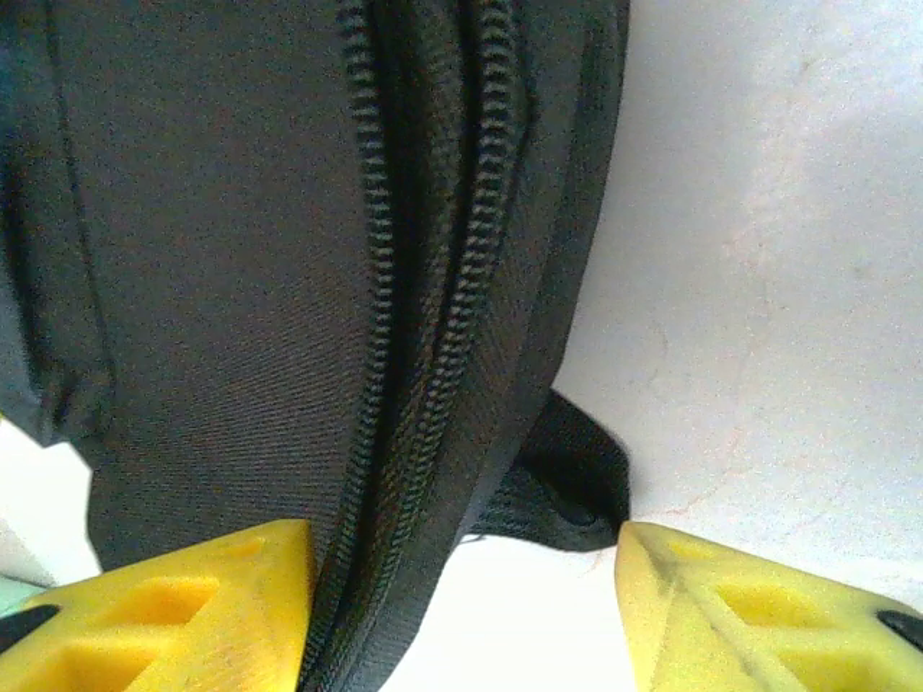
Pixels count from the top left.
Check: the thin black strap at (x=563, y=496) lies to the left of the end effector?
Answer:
nope
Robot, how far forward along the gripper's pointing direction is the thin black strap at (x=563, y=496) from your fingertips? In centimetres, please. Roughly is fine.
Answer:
around 5 centimetres
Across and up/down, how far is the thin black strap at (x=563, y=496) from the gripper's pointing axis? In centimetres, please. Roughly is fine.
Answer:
3 centimetres right, then 4 centimetres down
